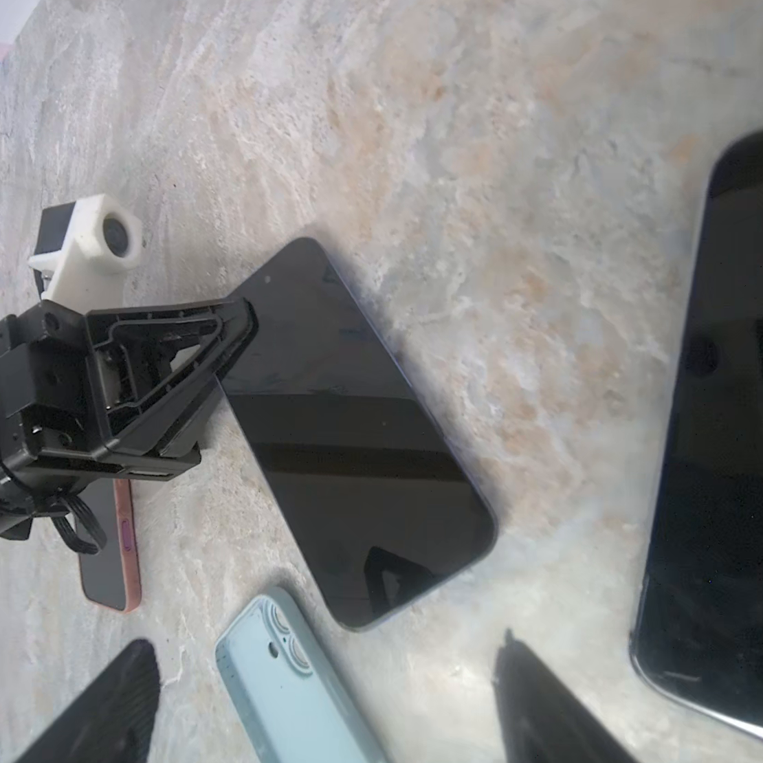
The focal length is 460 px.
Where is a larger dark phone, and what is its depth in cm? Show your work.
Pixel: (385, 512)
Opposite edges: (265, 477), (409, 385)
Size in pixels = sqrt((409 - 265)^2 + (477 - 385)^2) = 171 px
Actual size ≈ 7.4 cm
Distance from the camera = focal length * actual size / size in pixels = 460 * 7.4 / 171 = 19.9 cm
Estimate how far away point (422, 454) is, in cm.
17.9
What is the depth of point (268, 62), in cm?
22.6
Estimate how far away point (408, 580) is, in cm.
17.9
